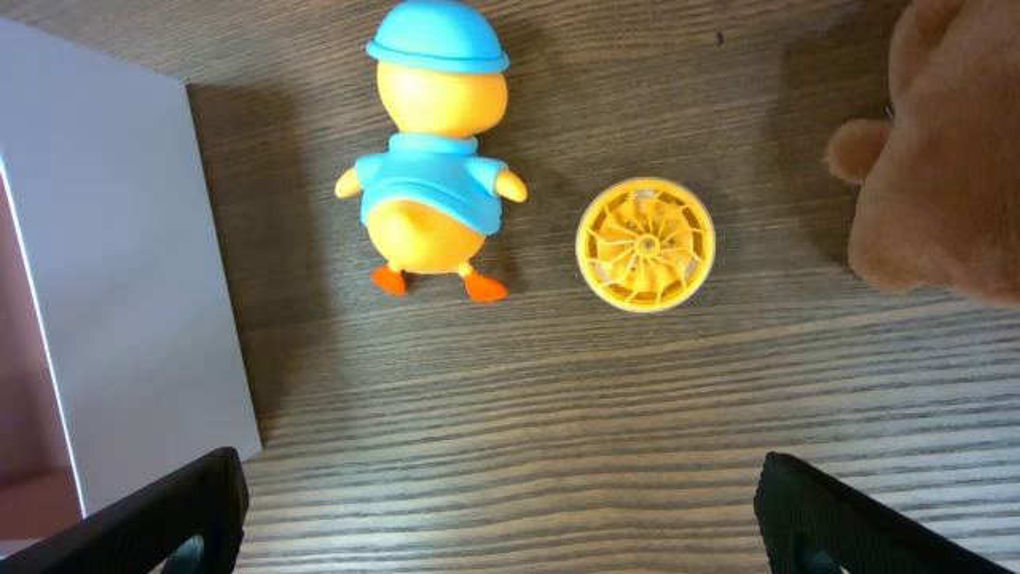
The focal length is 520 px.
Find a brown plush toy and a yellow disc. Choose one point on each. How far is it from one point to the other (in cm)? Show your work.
Brown plush toy: pixel (929, 161), depth ≈ 15.2 cm
Yellow disc: pixel (646, 233), depth ≈ 19.2 cm
Gap in the image plane ≈ 7.6 cm
Depth gap = 19.2 - 15.2 = 4.0 cm
Straight-line distance = sqrt(gap in the image plane^2 + depth gap^2) = sqrt(7.6^2 + 4.0^2) = 8.6 cm
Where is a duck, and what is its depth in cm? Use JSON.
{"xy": [437, 188], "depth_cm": 19.1}
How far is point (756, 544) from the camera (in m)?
0.223
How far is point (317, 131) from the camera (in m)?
0.246
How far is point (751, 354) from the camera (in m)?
0.216
